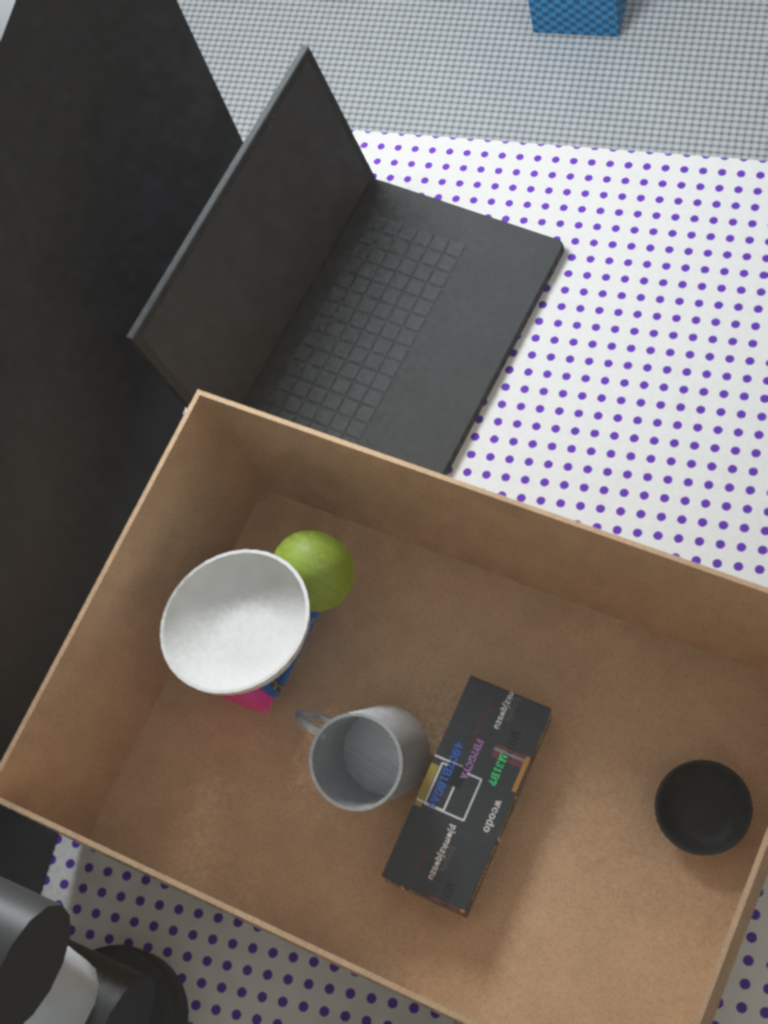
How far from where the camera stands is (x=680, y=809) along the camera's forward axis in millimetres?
1397

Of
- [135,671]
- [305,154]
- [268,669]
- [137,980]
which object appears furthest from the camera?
[305,154]

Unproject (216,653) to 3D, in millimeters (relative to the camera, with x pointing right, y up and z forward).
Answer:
(-151, -127, 1409)

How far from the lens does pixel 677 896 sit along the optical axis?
4.505 feet

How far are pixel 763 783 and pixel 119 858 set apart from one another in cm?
56.9

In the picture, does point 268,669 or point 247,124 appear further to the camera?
point 247,124

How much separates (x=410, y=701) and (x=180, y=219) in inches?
23.74

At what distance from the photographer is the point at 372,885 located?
1.430 m

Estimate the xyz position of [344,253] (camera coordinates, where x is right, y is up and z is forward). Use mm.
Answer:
(-43, 279, 1687)

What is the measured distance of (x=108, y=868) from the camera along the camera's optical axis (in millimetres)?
1489

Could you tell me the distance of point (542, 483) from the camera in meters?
1.552

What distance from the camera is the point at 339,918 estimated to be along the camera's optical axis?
142.4 cm

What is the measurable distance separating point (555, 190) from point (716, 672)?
0.561 m

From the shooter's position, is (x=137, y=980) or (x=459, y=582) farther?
(x=459, y=582)

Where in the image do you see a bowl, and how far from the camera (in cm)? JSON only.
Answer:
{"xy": [235, 622], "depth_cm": 142.0}

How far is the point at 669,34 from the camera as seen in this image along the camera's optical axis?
2604mm

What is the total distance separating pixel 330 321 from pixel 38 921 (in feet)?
2.525

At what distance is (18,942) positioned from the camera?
1.074 m
